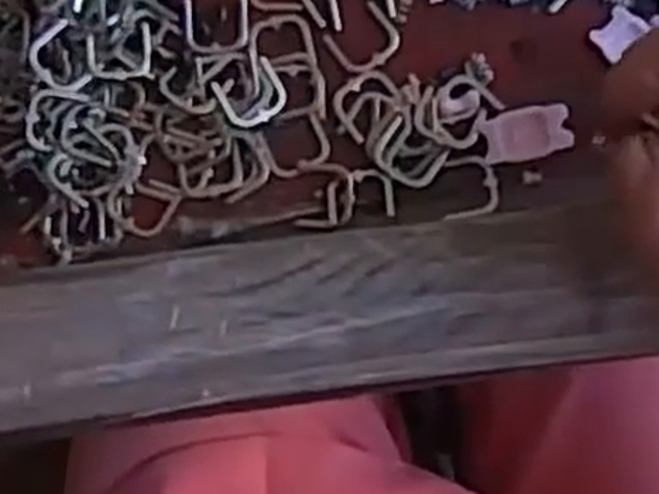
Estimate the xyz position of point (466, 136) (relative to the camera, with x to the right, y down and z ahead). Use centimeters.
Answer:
(3.8, -3.1, 30.6)

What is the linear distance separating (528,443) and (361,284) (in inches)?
6.62

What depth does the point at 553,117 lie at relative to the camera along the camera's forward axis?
306 millimetres

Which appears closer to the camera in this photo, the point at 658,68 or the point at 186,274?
the point at 658,68

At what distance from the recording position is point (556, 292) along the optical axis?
0.291 meters

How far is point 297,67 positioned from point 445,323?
3.35 inches

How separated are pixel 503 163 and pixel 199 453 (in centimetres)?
17.4

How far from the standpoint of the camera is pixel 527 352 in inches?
11.42

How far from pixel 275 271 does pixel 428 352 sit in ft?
0.149

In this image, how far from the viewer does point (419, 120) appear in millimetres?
308

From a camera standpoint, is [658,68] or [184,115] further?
[184,115]

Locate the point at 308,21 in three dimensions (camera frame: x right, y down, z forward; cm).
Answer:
(-0.6, -6.5, 31.5)

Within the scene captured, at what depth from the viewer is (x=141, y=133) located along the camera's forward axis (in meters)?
0.314

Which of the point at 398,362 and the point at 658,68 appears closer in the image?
the point at 658,68

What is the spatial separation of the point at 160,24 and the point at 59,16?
2.9 centimetres

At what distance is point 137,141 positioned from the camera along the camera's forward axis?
31.3 cm

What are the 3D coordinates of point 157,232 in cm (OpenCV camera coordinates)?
(-4.9, -0.5, 31.4)

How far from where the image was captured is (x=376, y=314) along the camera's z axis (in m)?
0.294

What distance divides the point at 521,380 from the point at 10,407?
21.3cm

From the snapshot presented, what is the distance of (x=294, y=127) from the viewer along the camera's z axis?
0.313 metres

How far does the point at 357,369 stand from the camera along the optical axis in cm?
29.2
